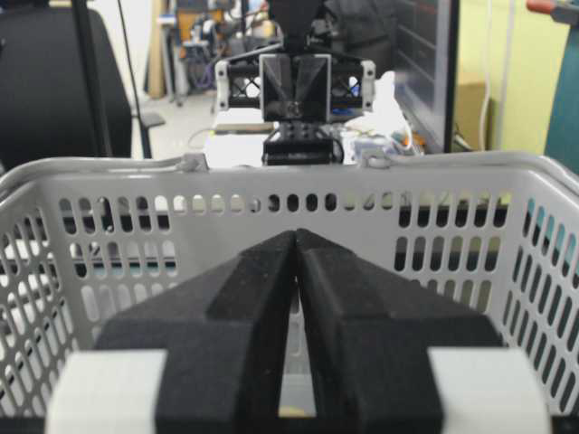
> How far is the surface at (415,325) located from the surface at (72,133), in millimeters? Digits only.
1379
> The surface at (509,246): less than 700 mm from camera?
yep
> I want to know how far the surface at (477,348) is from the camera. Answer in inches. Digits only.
3.1
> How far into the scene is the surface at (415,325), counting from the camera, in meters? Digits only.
0.083
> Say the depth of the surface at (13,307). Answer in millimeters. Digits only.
341
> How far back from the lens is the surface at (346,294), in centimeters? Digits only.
9.8
